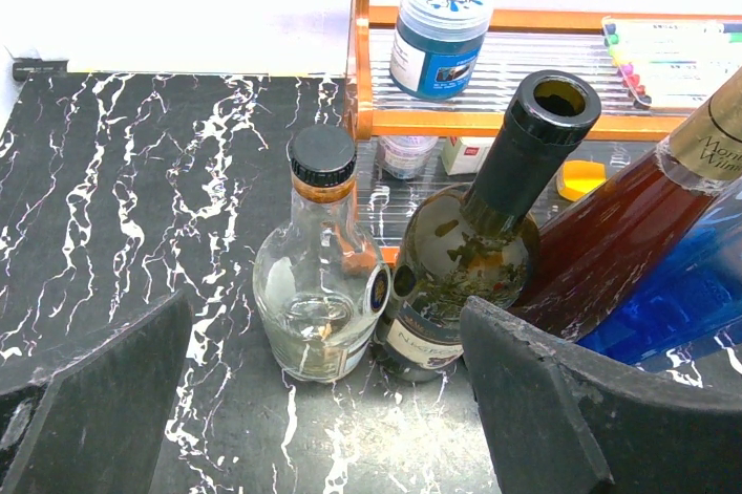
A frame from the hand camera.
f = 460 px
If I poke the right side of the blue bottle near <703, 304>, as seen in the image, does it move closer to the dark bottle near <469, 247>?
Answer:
yes
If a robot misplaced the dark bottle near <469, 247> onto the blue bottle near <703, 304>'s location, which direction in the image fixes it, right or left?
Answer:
left
